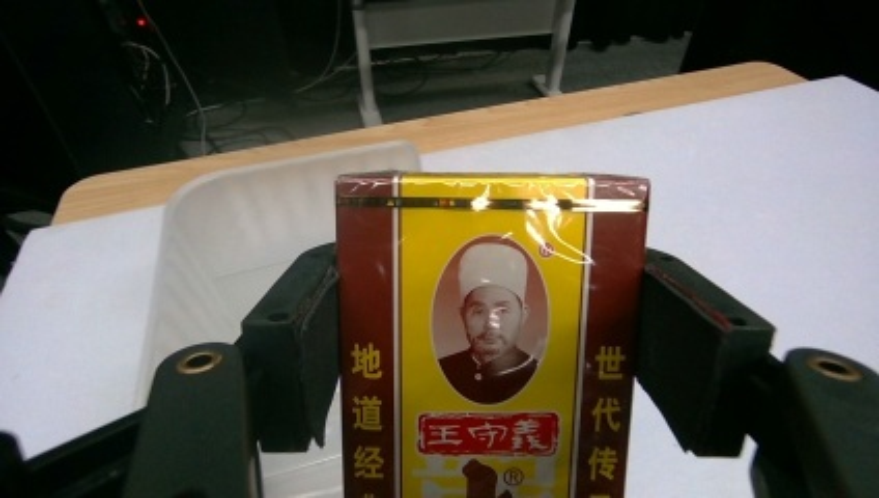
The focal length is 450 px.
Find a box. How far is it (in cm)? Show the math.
Position in the image: (492, 260)
Endpoints: (343, 335), (633, 335)
Span in the image = 633 − 343 = 290 px
Physical span ≈ 5.4 cm
Depth = focal length × physical span / span in the image = 450 × 5.4 / 290 = 8.4 cm
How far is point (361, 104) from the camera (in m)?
1.556
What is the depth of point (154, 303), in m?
0.168
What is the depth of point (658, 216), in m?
0.338
